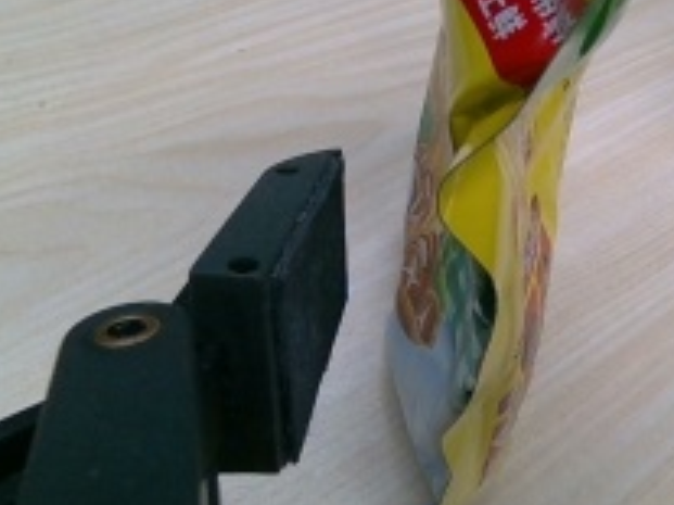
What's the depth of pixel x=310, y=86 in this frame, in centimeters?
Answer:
24.3 centimeters.
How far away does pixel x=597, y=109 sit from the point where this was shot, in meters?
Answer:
0.247 meters.
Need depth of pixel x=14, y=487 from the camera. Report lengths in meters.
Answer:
0.077 meters.
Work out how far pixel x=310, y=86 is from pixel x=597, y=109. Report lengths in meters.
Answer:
0.104 meters.
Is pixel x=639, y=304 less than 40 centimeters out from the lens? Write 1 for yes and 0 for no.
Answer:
1
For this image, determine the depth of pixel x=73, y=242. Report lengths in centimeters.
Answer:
19.6 centimeters.
